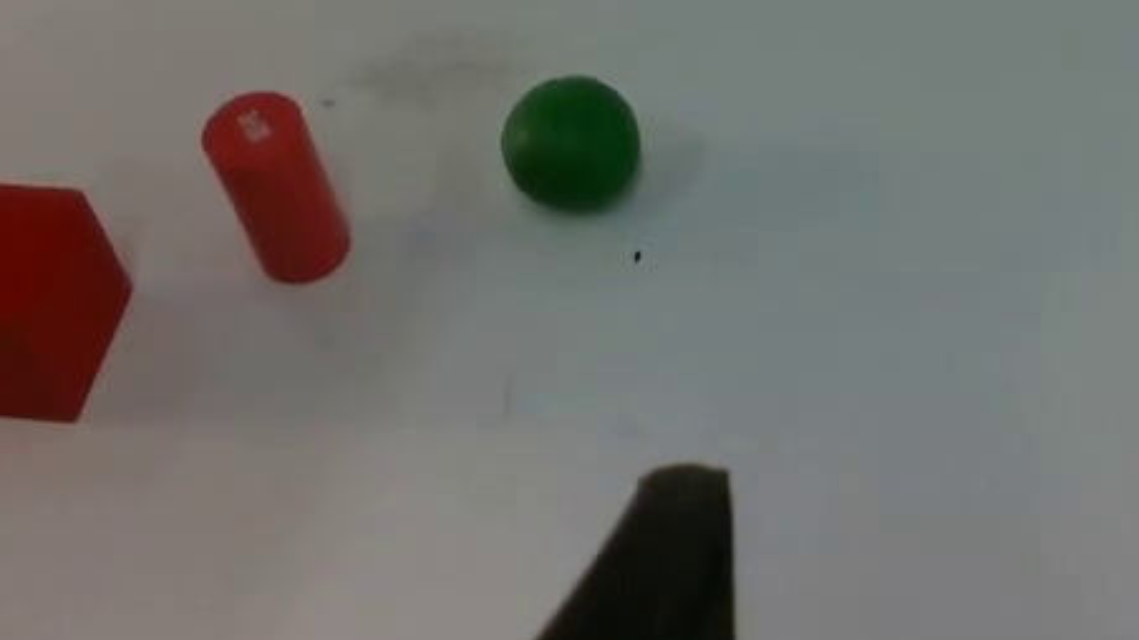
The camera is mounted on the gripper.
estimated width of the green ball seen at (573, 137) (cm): 4
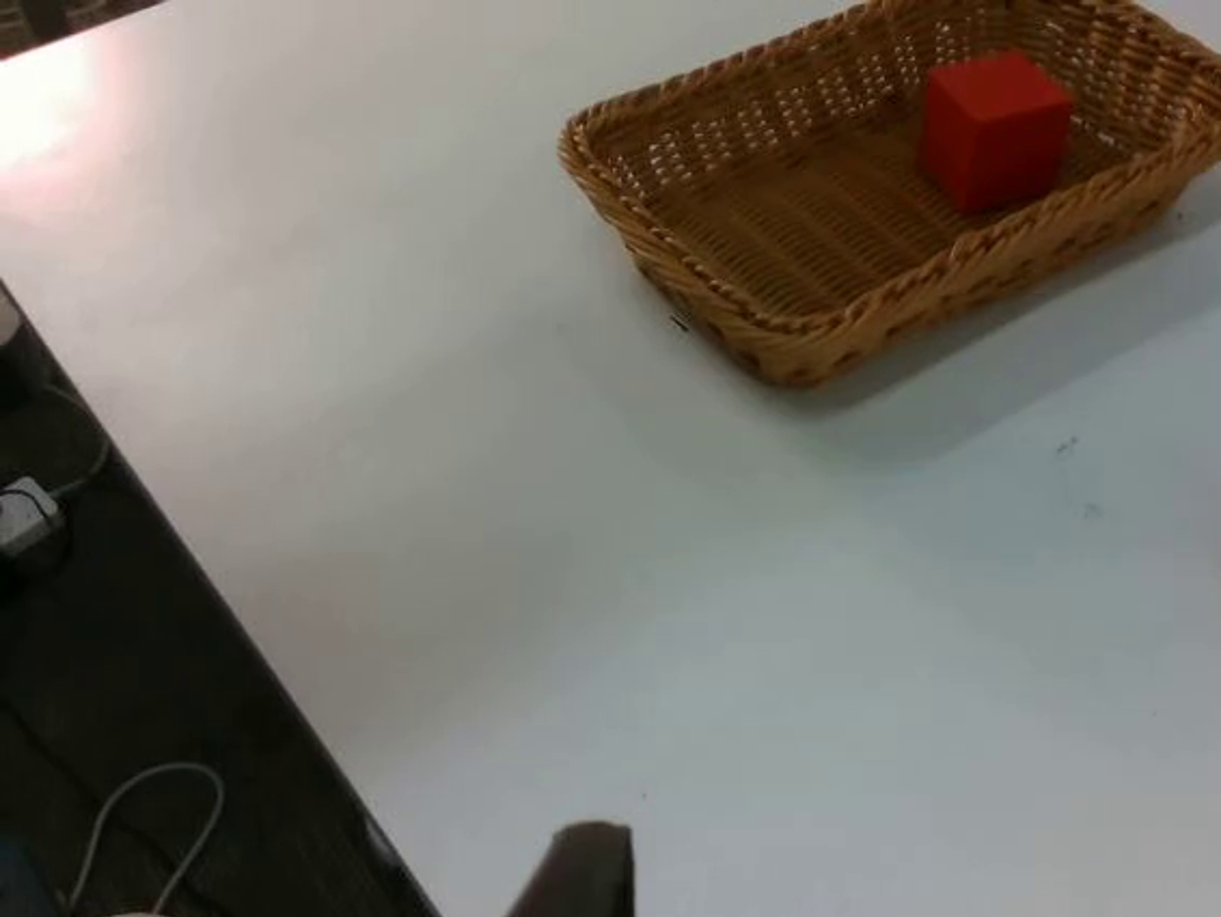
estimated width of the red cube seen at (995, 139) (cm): 6
